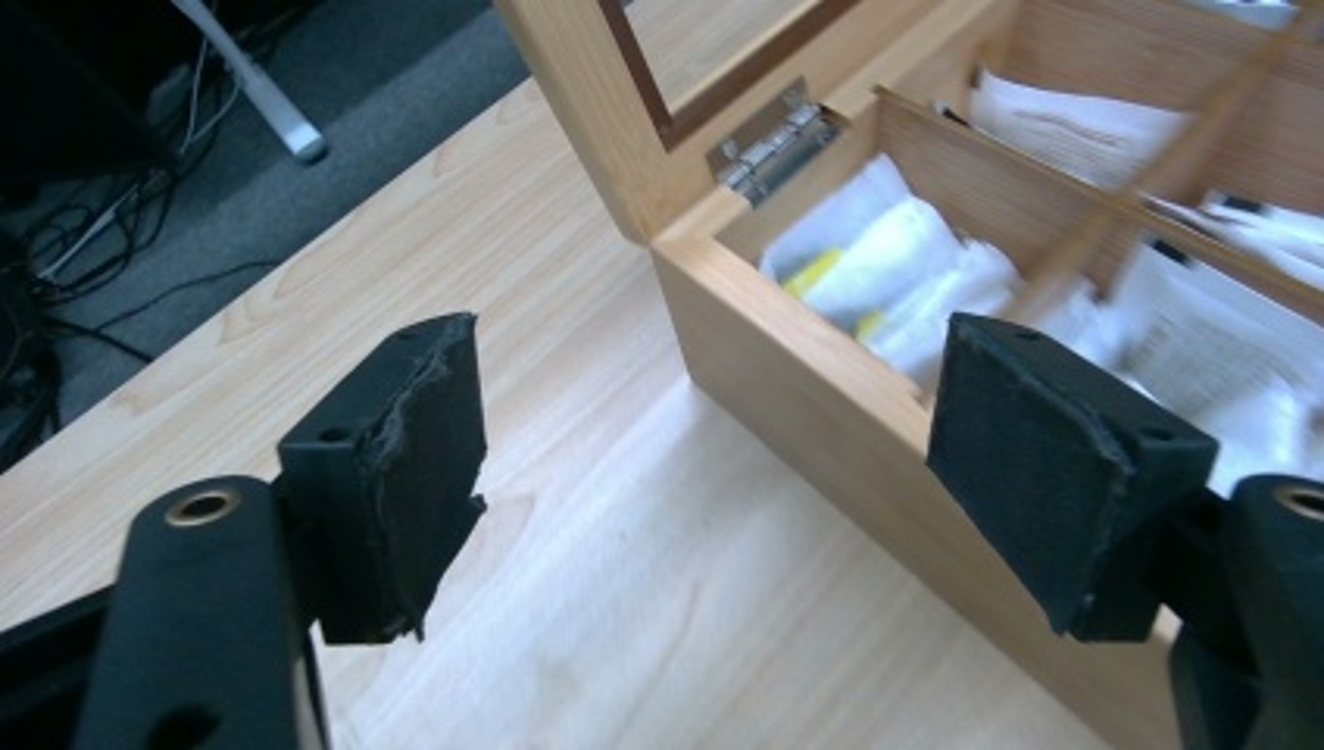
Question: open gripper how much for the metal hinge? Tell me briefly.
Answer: Somewhere near 0.02 metres.

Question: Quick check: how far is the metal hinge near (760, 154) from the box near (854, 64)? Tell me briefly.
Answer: ~0.04 metres

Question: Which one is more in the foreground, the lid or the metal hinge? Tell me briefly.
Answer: Going with the lid.

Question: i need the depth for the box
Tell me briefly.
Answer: 0.20 metres, roughly.

